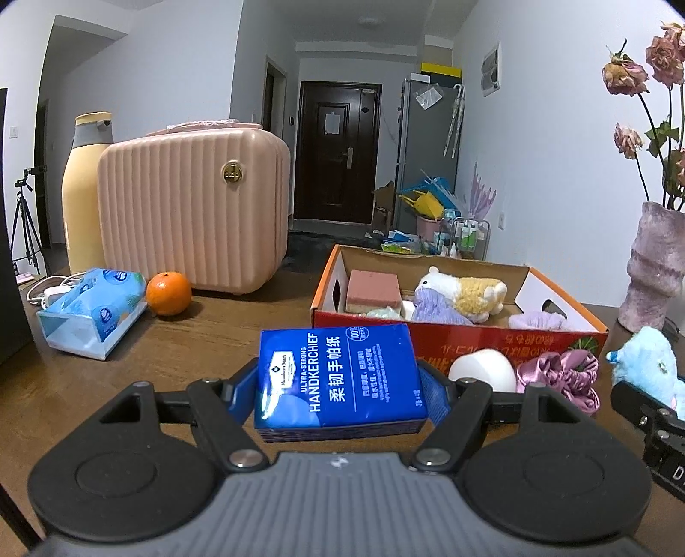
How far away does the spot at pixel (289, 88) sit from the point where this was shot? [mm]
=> 3720
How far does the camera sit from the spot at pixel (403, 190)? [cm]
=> 270.5
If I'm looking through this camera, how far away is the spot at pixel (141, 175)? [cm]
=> 37.5
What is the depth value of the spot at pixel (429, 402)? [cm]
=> 12.2
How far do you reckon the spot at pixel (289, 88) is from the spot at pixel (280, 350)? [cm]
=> 453.5
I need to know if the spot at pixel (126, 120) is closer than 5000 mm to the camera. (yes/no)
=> yes
